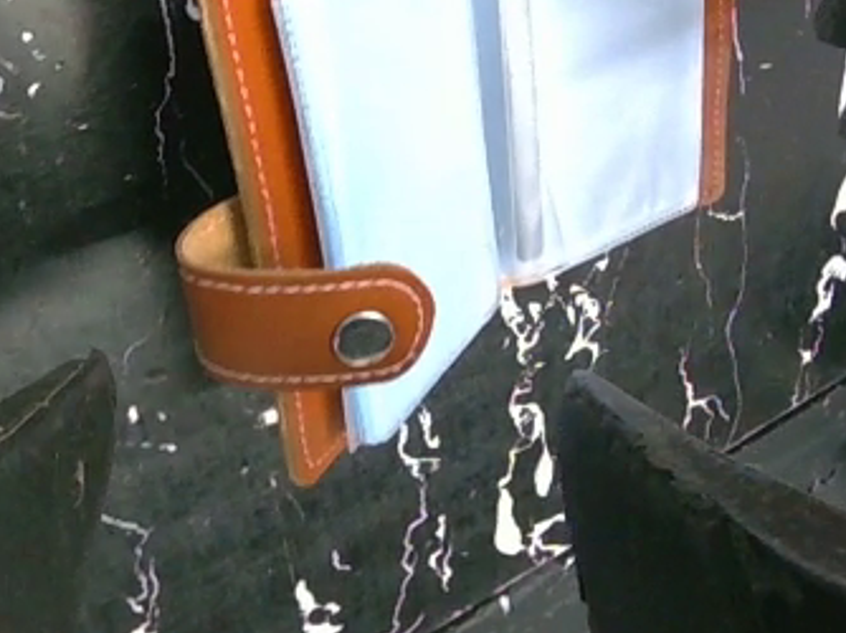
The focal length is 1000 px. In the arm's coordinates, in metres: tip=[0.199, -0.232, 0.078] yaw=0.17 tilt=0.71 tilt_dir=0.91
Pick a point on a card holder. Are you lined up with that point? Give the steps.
Card holder: pixel (469, 59)
Going straight down, the gripper lands at: (307, 365)
Gap right in the image ≈ 0.059 m
Gap up in the image ≈ 0.034 m
Image right, in the arm's axes = (cos(yaw), sin(yaw)) = (cos(0.17), sin(0.17)) = (0.986, 0.169)
Image up, in the arm's axes = (-sin(yaw), cos(yaw)) = (-0.169, 0.986)
Move = gap right · image right + gap up · image up = 0.059 · (0.986, 0.169) + 0.034 · (-0.169, 0.986) = (0.052, 0.043) m
Target = tip + move = (0.199, -0.232) + (0.052, 0.043) = (0.251, -0.189) m
Length of the move = √(0.052² + 0.043²) = 0.067 m
Lined up (within 0.02 m)? 0.067 ≥ 0.02, so no
